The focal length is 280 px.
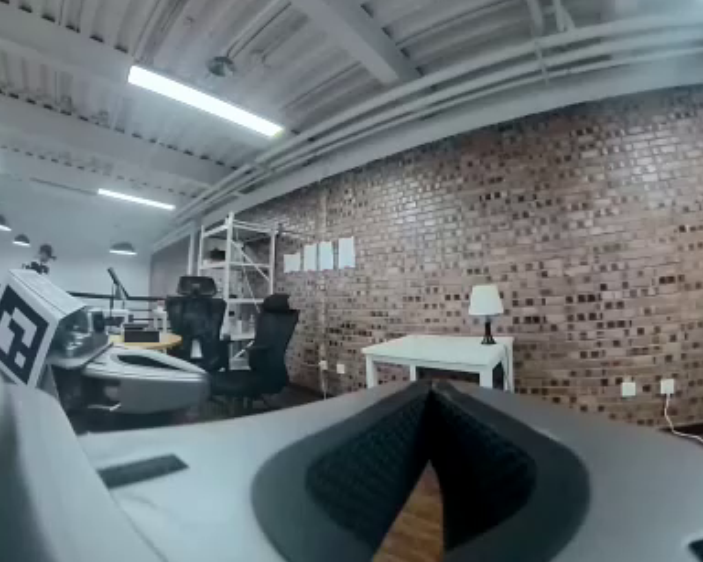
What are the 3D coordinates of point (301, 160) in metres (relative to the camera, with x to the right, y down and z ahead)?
(-0.578, -1.262, 2.828)

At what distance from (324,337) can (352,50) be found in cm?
245.2

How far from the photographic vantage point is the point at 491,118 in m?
1.64

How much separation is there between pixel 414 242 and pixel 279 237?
1.93 metres

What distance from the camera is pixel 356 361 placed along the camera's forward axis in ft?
8.32

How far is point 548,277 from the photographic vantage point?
4.710ft

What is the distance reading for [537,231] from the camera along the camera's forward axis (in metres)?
1.48

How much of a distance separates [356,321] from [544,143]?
2115 millimetres

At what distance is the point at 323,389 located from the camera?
2.85 meters

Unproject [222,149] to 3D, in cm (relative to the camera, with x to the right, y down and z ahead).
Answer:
(-180.4, -168.3, 345.8)

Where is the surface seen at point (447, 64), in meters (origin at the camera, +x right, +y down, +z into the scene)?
(0.680, -1.725, 1.699)

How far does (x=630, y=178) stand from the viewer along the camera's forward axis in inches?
40.65

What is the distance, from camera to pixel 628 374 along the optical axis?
1086 mm

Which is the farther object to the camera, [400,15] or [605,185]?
[400,15]

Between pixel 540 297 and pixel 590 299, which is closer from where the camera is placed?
pixel 590 299

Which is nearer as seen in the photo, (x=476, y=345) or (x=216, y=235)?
(x=476, y=345)

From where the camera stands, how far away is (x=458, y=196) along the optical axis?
1.86 metres

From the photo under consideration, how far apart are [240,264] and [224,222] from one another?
6.443ft

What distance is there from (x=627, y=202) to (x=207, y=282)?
10.404 ft

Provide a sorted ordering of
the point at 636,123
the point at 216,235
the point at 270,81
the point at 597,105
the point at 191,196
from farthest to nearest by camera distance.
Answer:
1. the point at 191,196
2. the point at 216,235
3. the point at 270,81
4. the point at 597,105
5. the point at 636,123

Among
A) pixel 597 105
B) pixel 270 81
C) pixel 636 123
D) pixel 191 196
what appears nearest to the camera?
pixel 636 123

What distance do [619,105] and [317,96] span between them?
8.238 feet

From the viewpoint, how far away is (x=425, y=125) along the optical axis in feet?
6.70
